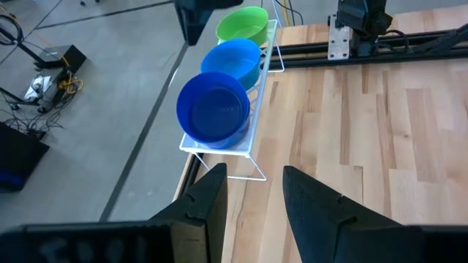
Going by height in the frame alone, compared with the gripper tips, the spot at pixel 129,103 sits higher.
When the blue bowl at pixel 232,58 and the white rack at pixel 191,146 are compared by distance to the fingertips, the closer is the white rack.
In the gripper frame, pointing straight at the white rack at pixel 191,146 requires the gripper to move down.
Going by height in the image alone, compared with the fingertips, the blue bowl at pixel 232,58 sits higher.
